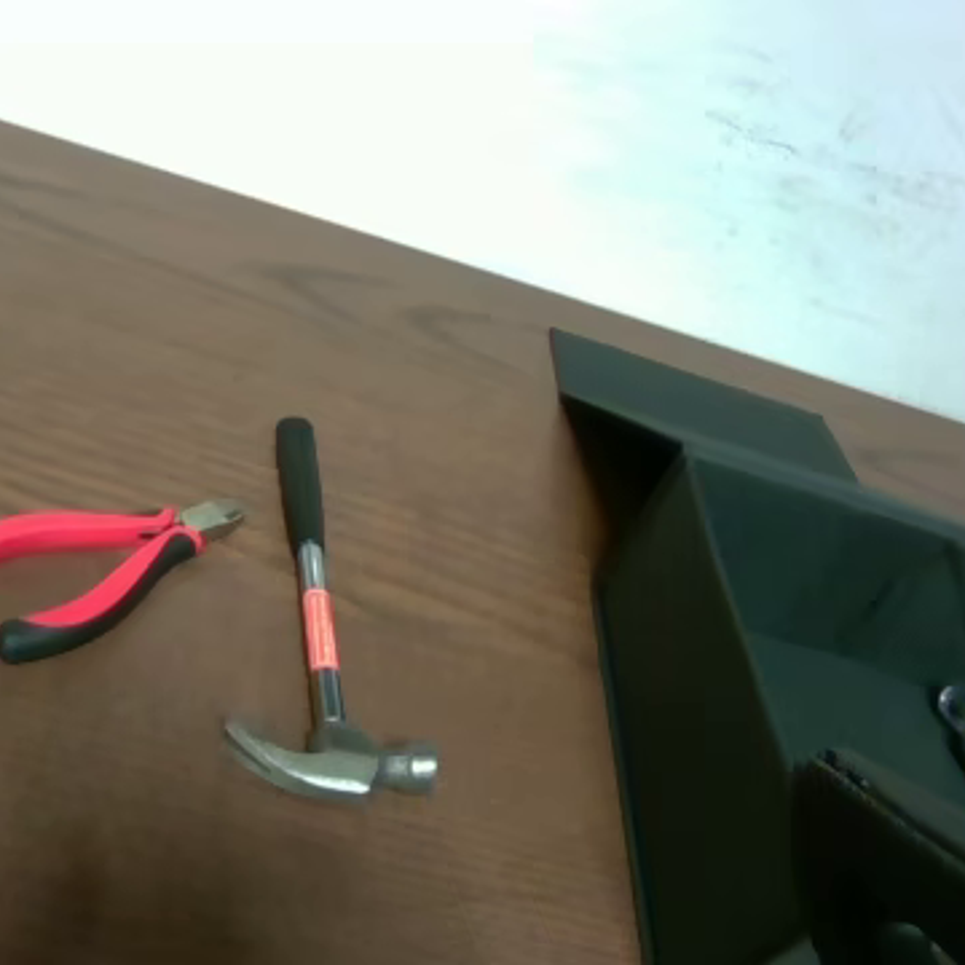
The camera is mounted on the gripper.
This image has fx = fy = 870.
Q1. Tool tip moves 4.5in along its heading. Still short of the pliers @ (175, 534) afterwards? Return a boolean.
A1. True

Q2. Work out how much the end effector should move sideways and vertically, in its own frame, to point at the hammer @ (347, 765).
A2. 0.6cm left and 12.2cm down.

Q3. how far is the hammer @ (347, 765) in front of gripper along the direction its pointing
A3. 13.1cm.

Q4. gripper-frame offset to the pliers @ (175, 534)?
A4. 7.0cm left, 8.3cm down and 20.5cm forward.

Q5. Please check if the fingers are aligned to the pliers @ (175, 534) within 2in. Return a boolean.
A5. False

